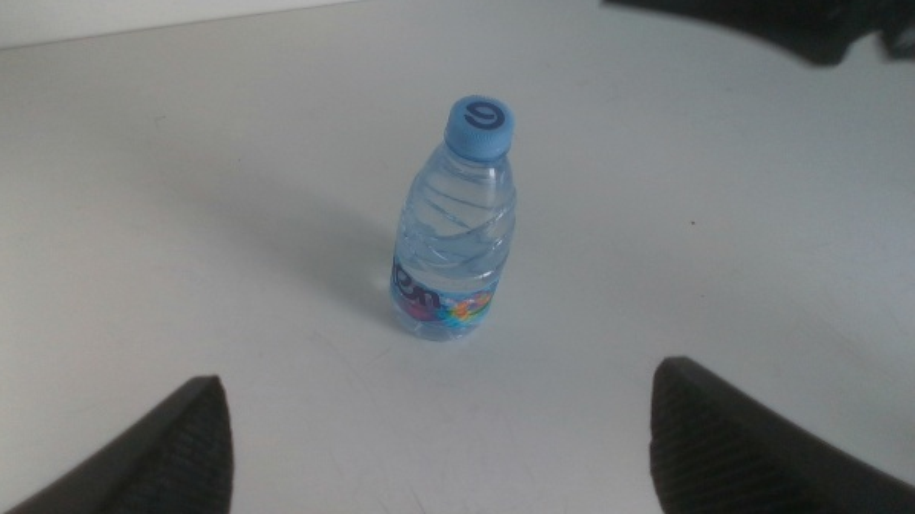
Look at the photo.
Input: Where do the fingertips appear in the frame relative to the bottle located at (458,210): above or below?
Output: Below
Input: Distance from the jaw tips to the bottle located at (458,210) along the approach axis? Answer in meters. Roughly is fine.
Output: 0.22 m
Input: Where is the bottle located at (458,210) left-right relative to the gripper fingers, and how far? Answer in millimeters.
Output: Right by 13 mm
